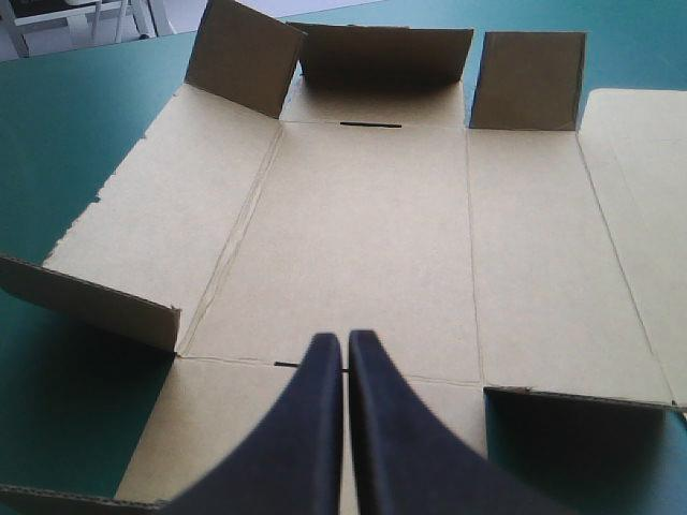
From where the camera sits, does the point at (473, 174) lie nearer than the point at (638, 292)? -> no
camera-to-point at (592, 223) minus camera-to-point at (638, 307) (cm)? A rough figure will do. Leave out the unit. -> 5
What's the depth to the point at (295, 194) (cm)? A rough figure will do. Leave out the unit. -> 40
Looking at this photo, what's the depth of the box floor at (365, 237) (cm)? A rough figure will do. Leave out the unit. -> 37
